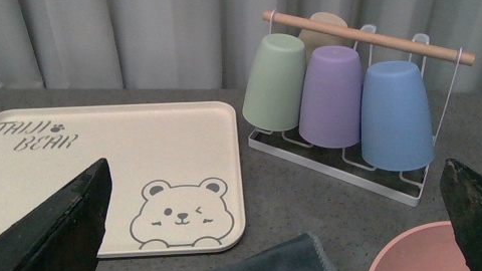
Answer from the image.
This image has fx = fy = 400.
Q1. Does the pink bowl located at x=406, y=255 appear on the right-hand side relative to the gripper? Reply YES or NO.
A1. YES

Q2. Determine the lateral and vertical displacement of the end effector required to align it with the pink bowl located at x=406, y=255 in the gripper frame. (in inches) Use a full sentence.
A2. To center the pink bowl located at x=406, y=255 on the tool axis, the gripper moves 5.2 inches right and 8.5 inches down.

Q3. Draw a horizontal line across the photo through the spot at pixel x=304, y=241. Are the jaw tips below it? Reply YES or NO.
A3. NO.

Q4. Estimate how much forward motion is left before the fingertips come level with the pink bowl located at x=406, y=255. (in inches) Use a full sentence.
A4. In the gripper's forward direction, the gap from the tips to the pink bowl located at x=406, y=255 measures 5.2 inches.

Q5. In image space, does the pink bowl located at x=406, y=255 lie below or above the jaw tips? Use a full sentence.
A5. In the photo, the pink bowl located at x=406, y=255 is below the jaw tips.

